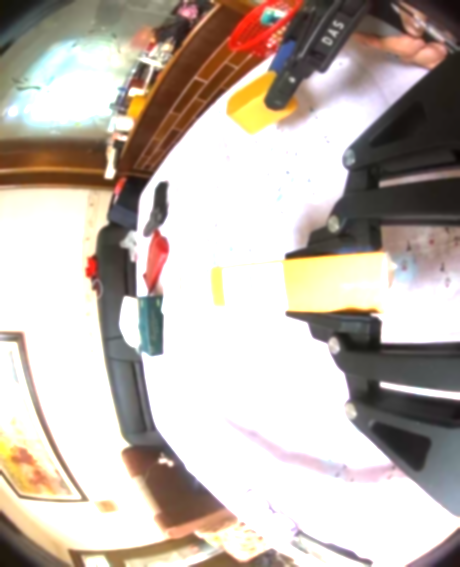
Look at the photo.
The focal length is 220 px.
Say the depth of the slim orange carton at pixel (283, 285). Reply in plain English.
The depth is 100 millimetres.
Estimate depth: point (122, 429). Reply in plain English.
Estimated at 1337 millimetres.
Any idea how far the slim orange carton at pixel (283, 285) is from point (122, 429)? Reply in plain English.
I'd say 1985 millimetres.
